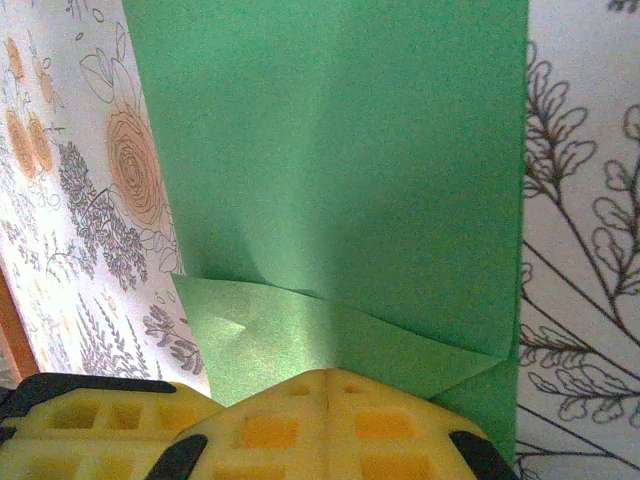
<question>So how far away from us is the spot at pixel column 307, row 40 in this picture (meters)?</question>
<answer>0.070</answer>
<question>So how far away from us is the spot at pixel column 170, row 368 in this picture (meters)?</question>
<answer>0.165</answer>
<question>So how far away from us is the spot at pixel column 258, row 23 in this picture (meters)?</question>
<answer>0.077</answer>
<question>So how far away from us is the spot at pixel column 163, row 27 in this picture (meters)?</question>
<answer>0.099</answer>
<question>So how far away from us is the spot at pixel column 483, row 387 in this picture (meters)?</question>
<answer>0.066</answer>
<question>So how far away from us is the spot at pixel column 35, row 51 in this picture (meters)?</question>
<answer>0.165</answer>
